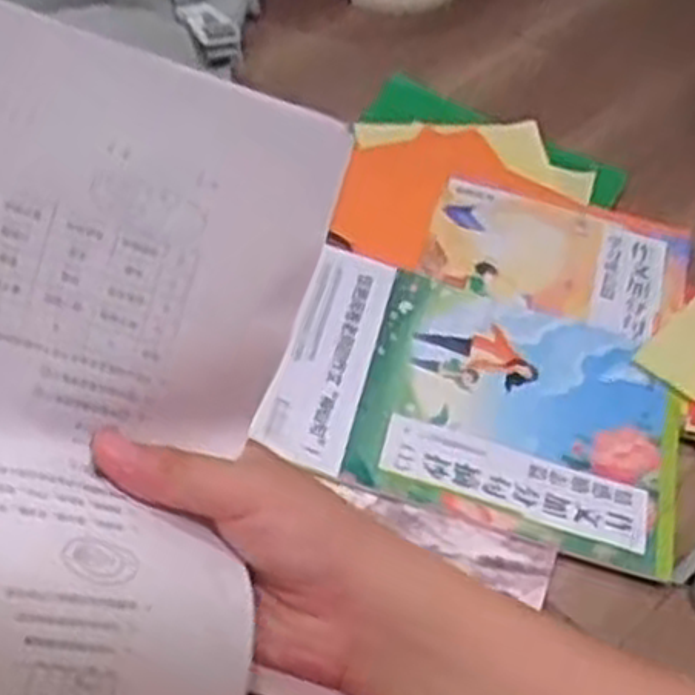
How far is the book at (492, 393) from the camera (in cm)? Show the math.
Endpoints: (286, 349), (676, 473)
True span ≈ 25.3 cm
Span in the image = √((676 − 286)² + (473 − 349)²) = 409 px
Focal length ≈ 1120 px
Distance from the camera = focal length × true span ÷ span in the image = 1120 × 25.3 ÷ 409 = 69.3 cm
